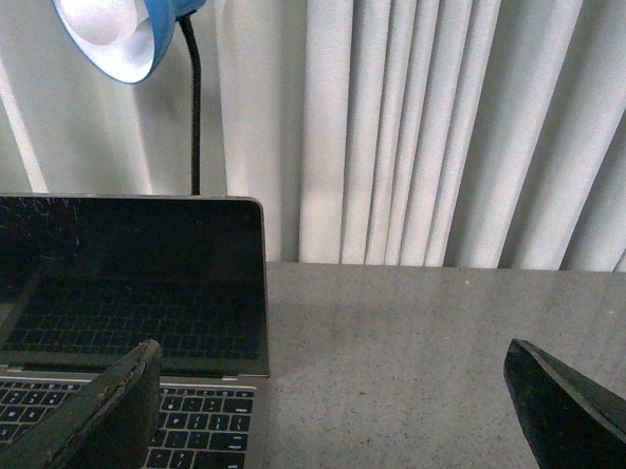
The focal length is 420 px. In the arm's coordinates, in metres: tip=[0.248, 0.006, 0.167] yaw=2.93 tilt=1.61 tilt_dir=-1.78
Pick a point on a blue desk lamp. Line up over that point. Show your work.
Blue desk lamp: at (122, 37)
Where the gripper would land: below the picture
Offset right in the picture ≈ -0.151 m
Offset up in the picture ≈ 0.317 m
Picture right, in the arm's axes = (cos(yaw), sin(yaw)) = (cos(2.93), sin(2.93)) = (-0.978, 0.210)
Picture up, in the arm's axes = (-sin(yaw), cos(yaw)) = (-0.210, -0.978)
Move = offset right × picture right + offset up × picture up = -0.151 × (-0.978, 0.210) + 0.317 × (-0.210, -0.978) = (0.081, -0.342) m
Goal = tip + move = (0.248, 0.006) + (0.081, -0.342) = (0.329, -0.336) m
Distance to move = √(0.081² + (-0.342)²) = 0.351 m
Lined up before the move (within 0.02 m)? 0.351 ≥ 0.02, so no
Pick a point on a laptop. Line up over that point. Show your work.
Laptop: at (110, 317)
Where the gripper would land: below the picture
Offset right in the picture ≈ -0.175 m
Offset up in the picture ≈ 0.228 m
Picture right, in the arm's axes = (cos(yaw), sin(yaw)) = (cos(2.93), sin(2.93)) = (-0.978, 0.210)
Picture up, in the arm's axes = (-sin(yaw), cos(yaw)) = (-0.210, -0.978)
Move = offset right × picture right + offset up × picture up = -0.175 × (-0.978, 0.210) + 0.228 × (-0.210, -0.978) = (0.123, -0.260) m
Goal = tip + move = (0.248, 0.006) + (0.123, -0.260) = (0.371, -0.254) m
Distance to move = √(0.123² + (-0.260)²) = 0.288 m
Lined up before the move (within 0.02 m)? 0.288 ≥ 0.02, so no
